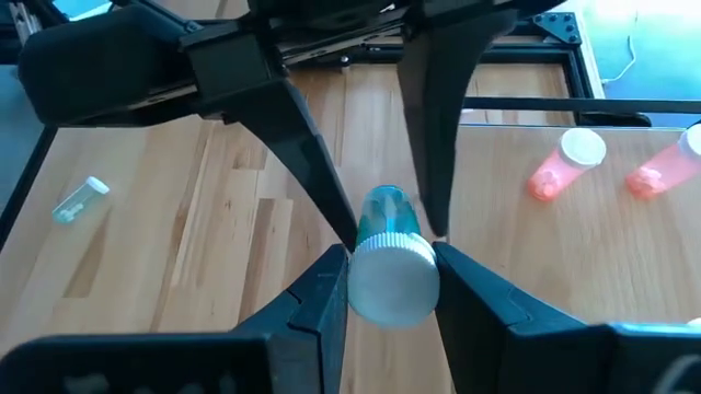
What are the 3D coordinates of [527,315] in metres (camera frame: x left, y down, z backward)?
(-0.031, 0.022, -0.064)

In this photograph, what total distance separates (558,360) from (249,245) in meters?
0.408

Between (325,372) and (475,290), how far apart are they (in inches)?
1.35

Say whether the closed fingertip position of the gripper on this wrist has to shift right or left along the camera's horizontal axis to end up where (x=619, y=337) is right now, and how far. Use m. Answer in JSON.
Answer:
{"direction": "right", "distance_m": 0.018}

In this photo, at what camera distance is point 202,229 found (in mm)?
434

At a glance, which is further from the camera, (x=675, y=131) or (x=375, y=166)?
(x=375, y=166)

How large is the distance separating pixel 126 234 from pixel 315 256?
0.240 meters

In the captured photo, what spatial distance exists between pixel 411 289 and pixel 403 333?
1.011ft

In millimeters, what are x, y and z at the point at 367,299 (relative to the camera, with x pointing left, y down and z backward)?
(-3, 28, -97)

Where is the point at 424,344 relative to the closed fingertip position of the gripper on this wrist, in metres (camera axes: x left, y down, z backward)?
(-0.060, 0.137, -0.262)

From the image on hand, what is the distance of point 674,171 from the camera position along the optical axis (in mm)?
234

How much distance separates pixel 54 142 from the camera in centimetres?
49.8

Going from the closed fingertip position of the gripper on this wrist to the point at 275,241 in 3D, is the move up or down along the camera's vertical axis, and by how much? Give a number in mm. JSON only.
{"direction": "down", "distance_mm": 35}

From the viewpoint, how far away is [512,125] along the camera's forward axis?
30.0 centimetres

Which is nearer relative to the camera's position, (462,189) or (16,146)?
(462,189)

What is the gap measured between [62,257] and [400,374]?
1.386 feet

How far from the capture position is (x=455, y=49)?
13.3 centimetres

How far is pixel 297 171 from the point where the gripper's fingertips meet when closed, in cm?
5.3

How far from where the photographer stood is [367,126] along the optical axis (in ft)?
1.578

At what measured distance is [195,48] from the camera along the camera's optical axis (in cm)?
11.0

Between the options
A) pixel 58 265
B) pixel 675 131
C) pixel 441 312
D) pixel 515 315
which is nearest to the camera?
pixel 515 315

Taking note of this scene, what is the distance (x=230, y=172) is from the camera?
1.522 feet

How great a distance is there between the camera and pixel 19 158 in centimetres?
49.0

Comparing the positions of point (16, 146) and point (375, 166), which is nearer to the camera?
point (375, 166)

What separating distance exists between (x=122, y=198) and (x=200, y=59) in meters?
0.433

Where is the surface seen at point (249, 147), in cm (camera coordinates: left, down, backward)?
(14.6, -6.7, -47.8)

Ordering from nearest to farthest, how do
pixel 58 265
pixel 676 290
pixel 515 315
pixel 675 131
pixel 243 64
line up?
pixel 515 315
pixel 243 64
pixel 676 290
pixel 675 131
pixel 58 265
